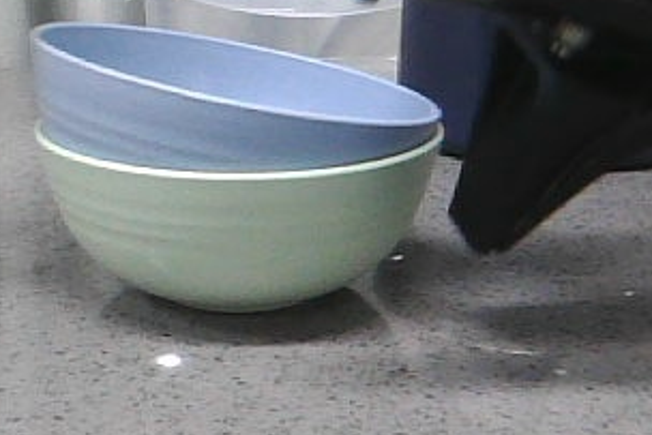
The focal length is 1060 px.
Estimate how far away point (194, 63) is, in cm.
40.1
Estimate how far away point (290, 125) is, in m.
0.28
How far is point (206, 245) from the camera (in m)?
0.30
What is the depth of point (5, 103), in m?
0.77
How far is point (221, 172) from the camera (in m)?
0.29
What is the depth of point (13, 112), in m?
0.77
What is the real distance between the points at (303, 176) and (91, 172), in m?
0.06
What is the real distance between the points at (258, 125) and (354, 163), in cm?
3.2
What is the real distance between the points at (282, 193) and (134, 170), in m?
0.04
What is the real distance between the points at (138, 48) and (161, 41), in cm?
1.0
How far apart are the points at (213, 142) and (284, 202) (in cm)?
2.6
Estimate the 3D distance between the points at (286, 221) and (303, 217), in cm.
0.5
